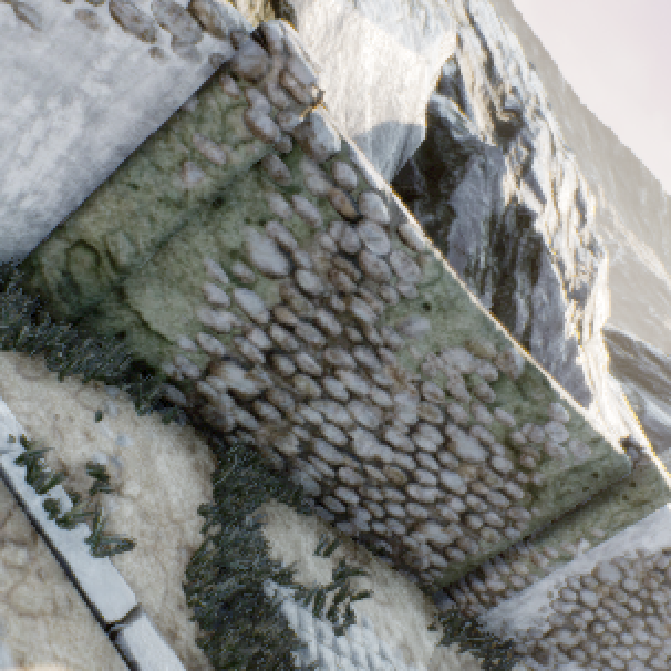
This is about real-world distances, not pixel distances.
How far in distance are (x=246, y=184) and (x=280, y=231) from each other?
0.50 metres

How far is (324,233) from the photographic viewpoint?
6180 mm

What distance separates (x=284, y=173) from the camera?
19.2 ft

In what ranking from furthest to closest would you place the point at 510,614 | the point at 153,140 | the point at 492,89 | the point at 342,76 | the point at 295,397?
1. the point at 492,89
2. the point at 510,614
3. the point at 342,76
4. the point at 295,397
5. the point at 153,140

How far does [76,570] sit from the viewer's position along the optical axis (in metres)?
4.88

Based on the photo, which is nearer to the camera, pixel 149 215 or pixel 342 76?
pixel 149 215

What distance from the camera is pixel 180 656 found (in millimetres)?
5206

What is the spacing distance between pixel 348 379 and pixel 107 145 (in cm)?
311

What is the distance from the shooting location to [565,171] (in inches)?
684

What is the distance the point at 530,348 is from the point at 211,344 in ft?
16.5

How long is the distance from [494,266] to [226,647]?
21.4 ft

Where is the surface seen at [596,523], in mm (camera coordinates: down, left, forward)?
(2246, -3144, 8433)

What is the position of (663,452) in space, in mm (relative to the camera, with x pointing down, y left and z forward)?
(3811, -10735, 22889)

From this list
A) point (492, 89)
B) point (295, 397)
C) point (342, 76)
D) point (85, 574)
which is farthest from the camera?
point (492, 89)

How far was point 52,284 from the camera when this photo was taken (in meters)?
6.16

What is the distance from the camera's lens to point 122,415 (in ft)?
21.1

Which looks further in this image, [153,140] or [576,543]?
[576,543]

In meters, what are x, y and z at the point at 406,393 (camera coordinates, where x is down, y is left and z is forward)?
(0.58, -0.74, 7.25)

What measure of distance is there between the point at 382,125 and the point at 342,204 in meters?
3.32

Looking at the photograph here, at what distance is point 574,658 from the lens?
10250 millimetres

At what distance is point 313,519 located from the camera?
796cm

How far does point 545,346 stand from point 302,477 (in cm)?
427

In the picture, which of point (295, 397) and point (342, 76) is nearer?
point (295, 397)
